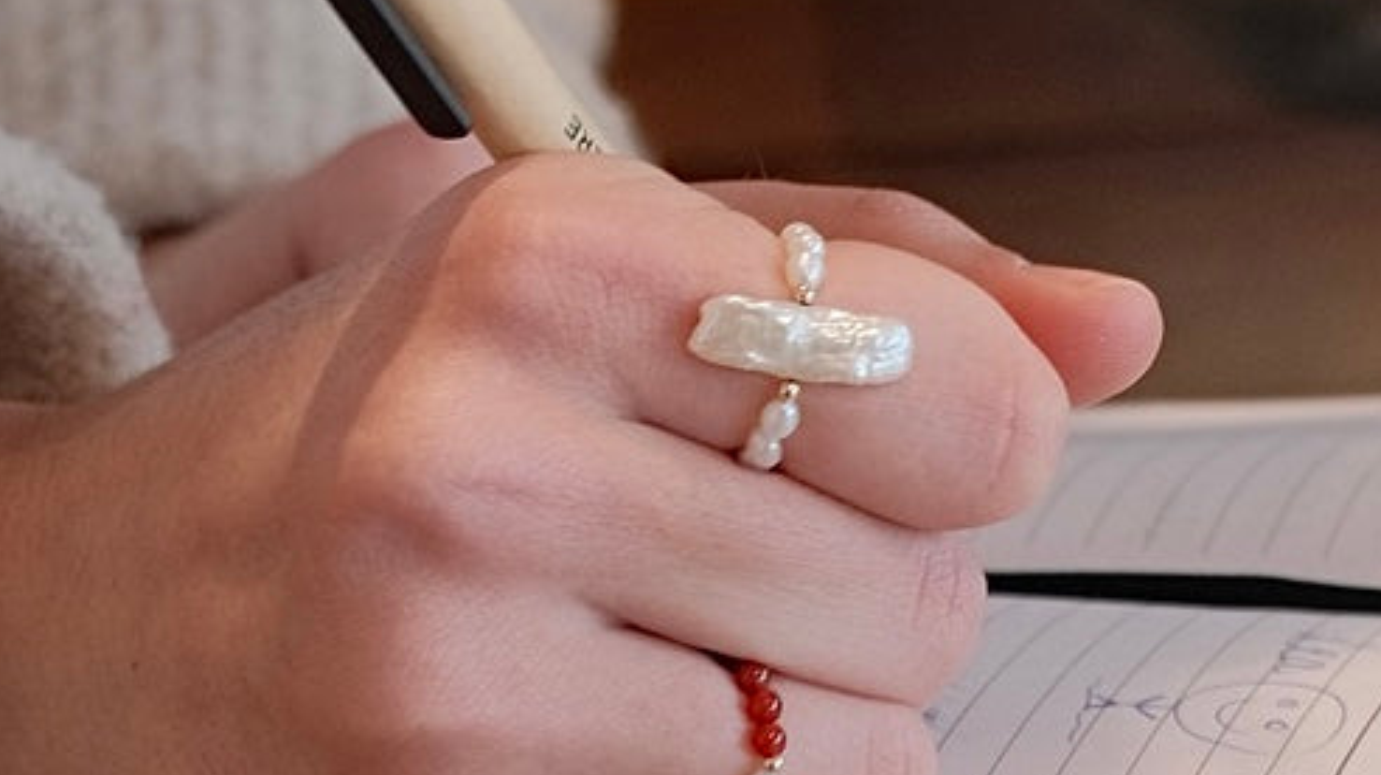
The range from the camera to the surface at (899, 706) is 50.0 centimetres.
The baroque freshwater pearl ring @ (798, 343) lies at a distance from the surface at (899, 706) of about 5.0 centimetres.
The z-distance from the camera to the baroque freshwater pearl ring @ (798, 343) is 46.9 centimetres.
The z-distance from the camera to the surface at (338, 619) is 47.7 centimetres.
